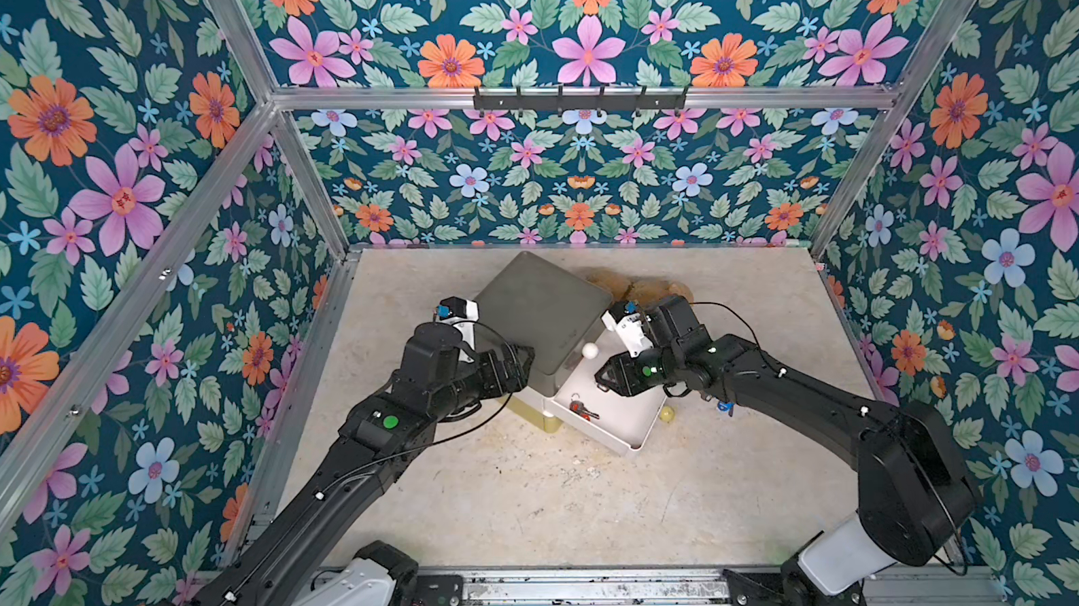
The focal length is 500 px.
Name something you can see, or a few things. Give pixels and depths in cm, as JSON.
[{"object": "black hook rail", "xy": [519, 100], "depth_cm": 94.0}]
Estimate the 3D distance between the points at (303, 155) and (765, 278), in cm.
107.1
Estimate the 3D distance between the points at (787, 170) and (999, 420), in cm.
60.2
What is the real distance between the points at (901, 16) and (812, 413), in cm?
75.8
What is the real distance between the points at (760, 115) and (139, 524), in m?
1.237
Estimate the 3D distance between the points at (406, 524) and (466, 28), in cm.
85.5
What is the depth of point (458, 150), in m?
1.065
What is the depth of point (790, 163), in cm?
109.2
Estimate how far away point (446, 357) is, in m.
0.575
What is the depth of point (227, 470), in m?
0.866
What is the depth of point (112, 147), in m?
0.644
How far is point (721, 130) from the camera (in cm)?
103.2
